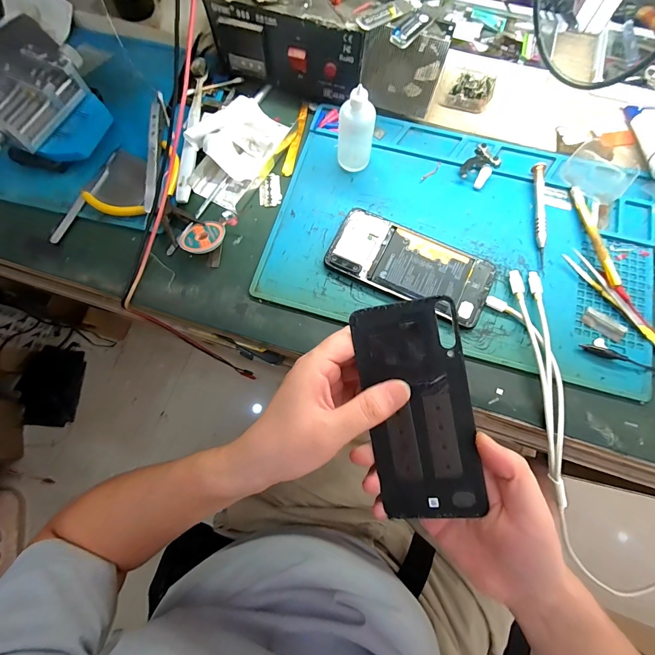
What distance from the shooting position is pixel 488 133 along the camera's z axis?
1.275 ft

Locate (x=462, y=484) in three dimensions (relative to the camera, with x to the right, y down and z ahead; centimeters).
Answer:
(9.4, 10.9, 23.2)

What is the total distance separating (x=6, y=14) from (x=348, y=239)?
497 mm

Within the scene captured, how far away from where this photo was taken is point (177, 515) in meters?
0.269

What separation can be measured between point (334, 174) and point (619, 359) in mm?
329

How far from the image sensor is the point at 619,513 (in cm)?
87.1

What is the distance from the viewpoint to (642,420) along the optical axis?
11.58 inches

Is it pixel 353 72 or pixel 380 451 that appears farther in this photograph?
pixel 353 72

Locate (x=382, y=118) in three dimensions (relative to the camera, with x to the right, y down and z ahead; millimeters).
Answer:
(62, -236, 379)

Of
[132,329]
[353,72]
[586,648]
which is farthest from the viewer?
[132,329]

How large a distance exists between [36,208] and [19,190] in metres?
0.037

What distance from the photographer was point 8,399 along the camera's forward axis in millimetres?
941

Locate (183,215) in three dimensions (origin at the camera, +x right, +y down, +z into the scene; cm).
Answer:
(-14.9, -11.6, 34.5)

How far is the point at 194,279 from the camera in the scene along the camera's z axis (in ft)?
1.102

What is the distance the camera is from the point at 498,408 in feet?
0.980

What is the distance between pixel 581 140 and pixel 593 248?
139 mm

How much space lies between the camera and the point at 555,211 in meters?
0.348

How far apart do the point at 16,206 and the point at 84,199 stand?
7.3 cm

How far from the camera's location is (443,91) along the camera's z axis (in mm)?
397

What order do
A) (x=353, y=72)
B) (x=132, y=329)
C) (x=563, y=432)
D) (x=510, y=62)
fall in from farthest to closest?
(x=132, y=329) → (x=510, y=62) → (x=353, y=72) → (x=563, y=432)

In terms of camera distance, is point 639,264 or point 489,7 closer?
point 639,264

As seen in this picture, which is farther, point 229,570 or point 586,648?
point 229,570

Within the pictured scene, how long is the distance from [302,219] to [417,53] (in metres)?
0.199
